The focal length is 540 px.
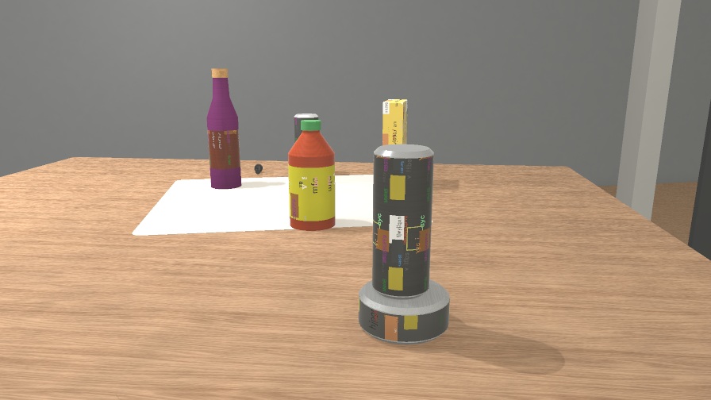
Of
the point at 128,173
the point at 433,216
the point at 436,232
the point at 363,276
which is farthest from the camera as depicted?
the point at 128,173

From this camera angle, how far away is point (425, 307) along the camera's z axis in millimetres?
474

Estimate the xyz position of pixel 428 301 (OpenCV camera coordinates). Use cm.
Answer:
(6.6, 9.0, 48.5)

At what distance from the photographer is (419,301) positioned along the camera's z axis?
1.590 feet

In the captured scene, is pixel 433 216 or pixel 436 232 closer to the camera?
pixel 436 232

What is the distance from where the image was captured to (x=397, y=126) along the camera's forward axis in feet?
3.383

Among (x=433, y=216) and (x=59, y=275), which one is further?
(x=433, y=216)

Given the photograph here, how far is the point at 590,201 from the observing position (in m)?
0.978

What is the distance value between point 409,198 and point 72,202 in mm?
748

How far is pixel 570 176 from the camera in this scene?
119.9 cm

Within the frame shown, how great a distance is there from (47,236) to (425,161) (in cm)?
59.9

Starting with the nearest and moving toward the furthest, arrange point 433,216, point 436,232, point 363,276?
1. point 363,276
2. point 436,232
3. point 433,216

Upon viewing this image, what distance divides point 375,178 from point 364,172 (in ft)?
2.519

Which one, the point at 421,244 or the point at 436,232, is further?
the point at 436,232

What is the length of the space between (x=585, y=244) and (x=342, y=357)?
0.441m

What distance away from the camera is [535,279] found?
62.4 centimetres

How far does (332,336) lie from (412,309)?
0.262ft

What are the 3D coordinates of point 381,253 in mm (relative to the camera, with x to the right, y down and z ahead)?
(23, 48, 482)

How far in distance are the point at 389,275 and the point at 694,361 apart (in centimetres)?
26.4

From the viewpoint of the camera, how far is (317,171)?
78.4 cm

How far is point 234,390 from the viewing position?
1.353ft

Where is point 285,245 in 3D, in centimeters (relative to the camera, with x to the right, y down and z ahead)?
(-9.6, 6.2, 74.1)

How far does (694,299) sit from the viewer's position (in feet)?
1.878
